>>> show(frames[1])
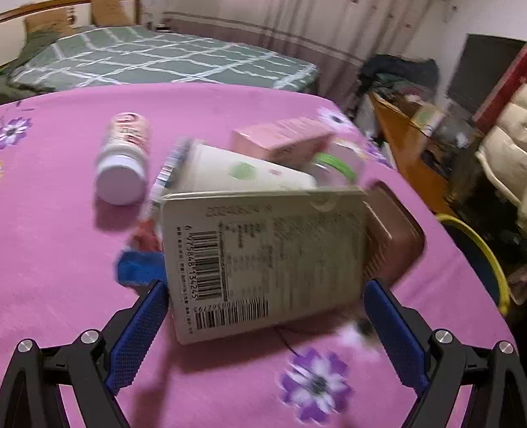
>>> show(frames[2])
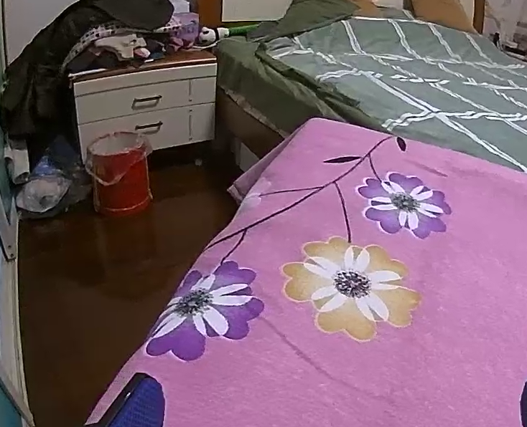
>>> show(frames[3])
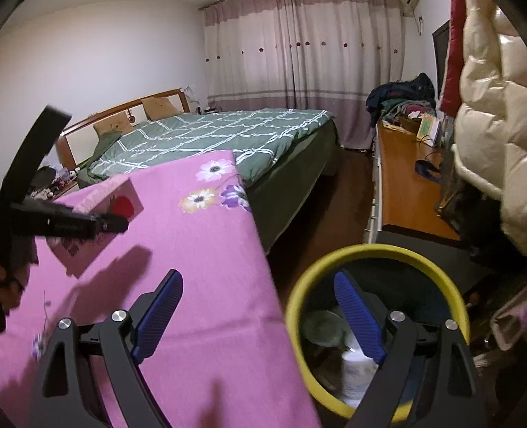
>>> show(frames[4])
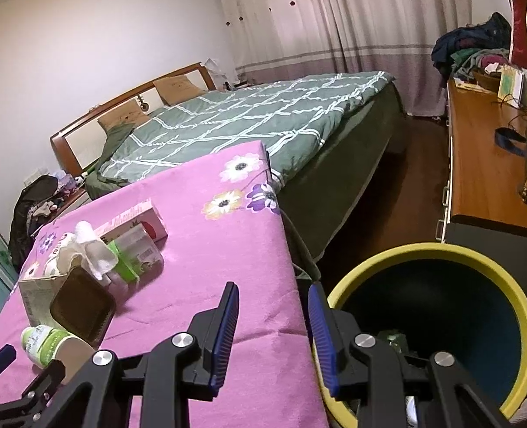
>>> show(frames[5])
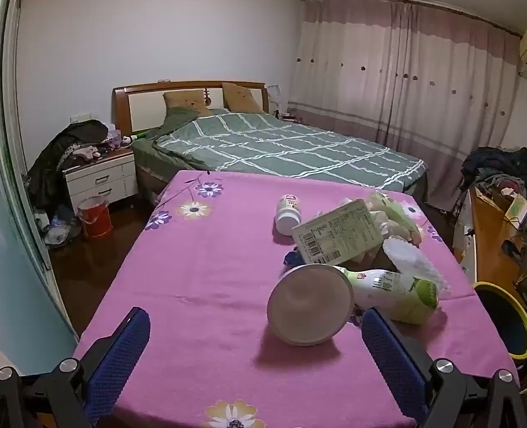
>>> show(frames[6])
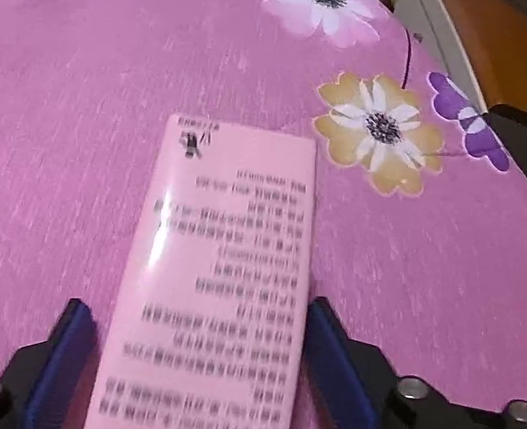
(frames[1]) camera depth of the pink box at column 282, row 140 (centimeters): 22
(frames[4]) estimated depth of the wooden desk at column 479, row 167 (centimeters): 54
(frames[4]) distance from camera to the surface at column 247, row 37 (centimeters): 288
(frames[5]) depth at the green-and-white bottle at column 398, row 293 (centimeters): 28
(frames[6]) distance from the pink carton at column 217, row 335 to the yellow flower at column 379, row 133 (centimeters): 13
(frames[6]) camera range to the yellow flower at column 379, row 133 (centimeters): 17
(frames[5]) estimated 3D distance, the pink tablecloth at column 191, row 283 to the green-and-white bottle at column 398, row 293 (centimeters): 27
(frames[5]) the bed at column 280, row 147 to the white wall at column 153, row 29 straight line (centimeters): 170
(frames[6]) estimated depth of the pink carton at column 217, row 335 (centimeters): 8
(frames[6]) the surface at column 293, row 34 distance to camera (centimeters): 19
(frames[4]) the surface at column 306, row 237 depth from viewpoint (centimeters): 87
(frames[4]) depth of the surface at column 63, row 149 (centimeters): 180
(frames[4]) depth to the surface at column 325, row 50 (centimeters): 250
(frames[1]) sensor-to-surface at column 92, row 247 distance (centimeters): 15
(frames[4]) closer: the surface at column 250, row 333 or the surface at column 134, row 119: surface at column 250, row 333
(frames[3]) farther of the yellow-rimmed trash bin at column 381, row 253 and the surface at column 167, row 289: yellow-rimmed trash bin at column 381, row 253
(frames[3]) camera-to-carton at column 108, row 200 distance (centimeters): 18
